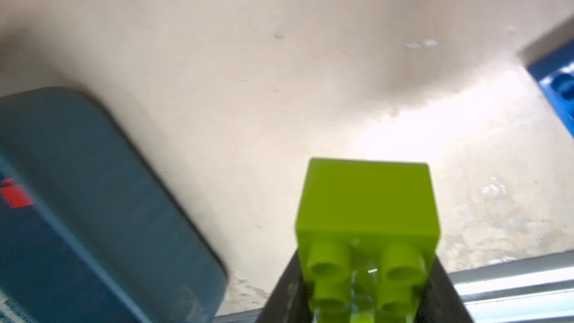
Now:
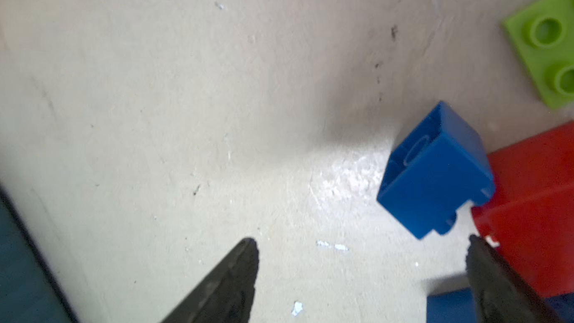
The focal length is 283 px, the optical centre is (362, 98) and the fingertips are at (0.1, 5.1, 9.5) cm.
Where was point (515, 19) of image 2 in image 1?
out of view
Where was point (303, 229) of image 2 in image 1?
[390, 38]
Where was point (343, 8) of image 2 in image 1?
out of view
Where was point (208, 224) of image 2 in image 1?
[297, 67]
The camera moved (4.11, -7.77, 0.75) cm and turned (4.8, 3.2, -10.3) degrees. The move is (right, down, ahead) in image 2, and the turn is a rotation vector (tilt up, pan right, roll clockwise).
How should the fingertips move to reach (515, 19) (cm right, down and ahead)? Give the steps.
In image 1: out of view, so can't triangulate
Depth ≈ 9.1 cm
Right of the camera = (x - centre x) * depth / focal length = (515 - 362) * 9.1 / 283 = 4.9 cm
Down from the camera = (y - centre y) * depth / focal length = (19 - 98) * 9.1 / 283 = -2.5 cm
Offset = (right, down, depth) - fingertips = (4.9, -2.5, 9.1) - (0.1, 5.1, 9.5) = (4.8, -7.6, -0.4) cm
Is that point where the fingertips would close? no
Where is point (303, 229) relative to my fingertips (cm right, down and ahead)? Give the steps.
In image 1: (390, 38)
Lens distortion: small
Without the rotation = (390, 38) rotated by (-4.8, -3.2, 10.3) degrees = (382, 67)
Shift in y = 67 - 229 = -162 px
Pixels from centre = 67 - 98 = -31 px
Depth = (focal length * move down - pixels from centre * move ahead) / shift = (283 * (-7.77) - (-31) * 0.75) / (-162) = (-2198.91 - (-23.25)) / (-162) = -2175.66 / (-162) = 13.4 cm
Right of the camera ≈ -2.8 cm
Down from the camera ≈ 5.8 cm
Offset = (right, down, depth) - fingertips = (-2.8, 5.8, 13.4) - (0.1, 5.1, 9.5) = (-2.9, 0.7, 3.9) cm
Is that point where the fingertips would close? no
